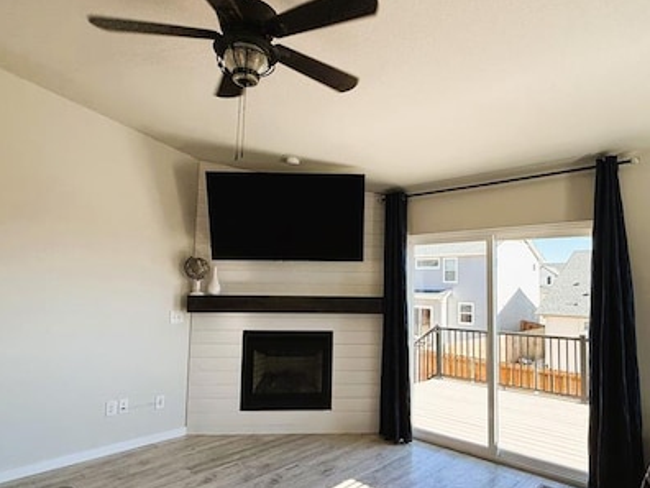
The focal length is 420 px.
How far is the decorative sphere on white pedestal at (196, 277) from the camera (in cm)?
403.5
